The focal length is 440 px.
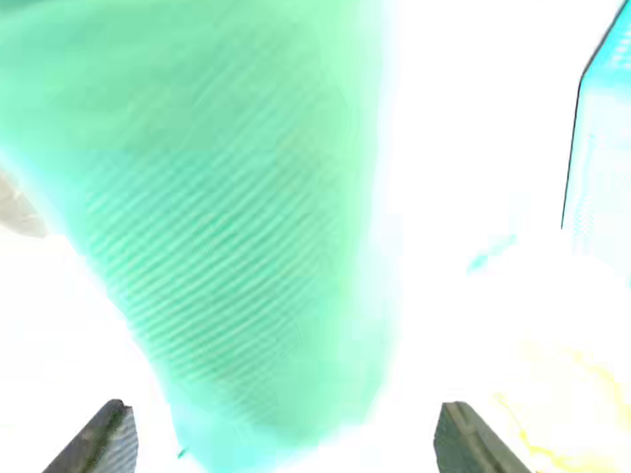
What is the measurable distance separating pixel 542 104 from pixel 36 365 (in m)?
0.385

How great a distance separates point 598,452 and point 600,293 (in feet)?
0.733

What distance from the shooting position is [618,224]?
1.687ft

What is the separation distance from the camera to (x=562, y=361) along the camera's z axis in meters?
0.789

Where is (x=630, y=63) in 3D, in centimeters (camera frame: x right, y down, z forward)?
(27.8, -14.6, 40.5)

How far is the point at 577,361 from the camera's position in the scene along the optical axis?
779mm

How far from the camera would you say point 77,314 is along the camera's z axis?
0.121m

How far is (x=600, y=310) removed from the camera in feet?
2.574

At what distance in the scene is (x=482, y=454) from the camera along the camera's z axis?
8.4cm

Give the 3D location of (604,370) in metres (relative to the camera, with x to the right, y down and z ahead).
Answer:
(0.442, 0.188, 0.760)

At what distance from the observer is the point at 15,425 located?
0.400 feet

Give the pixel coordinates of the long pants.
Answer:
[177,135]

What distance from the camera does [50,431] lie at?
5.21 inches

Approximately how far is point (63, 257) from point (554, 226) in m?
0.585

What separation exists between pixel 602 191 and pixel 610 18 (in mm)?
168
